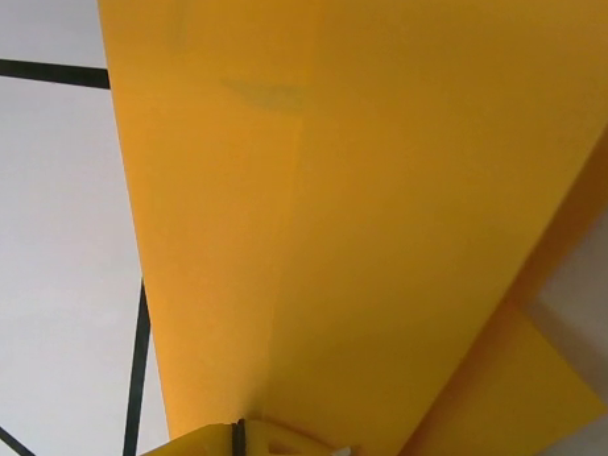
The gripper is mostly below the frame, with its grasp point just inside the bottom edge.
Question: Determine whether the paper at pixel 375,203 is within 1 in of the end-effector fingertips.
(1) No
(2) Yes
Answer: 1

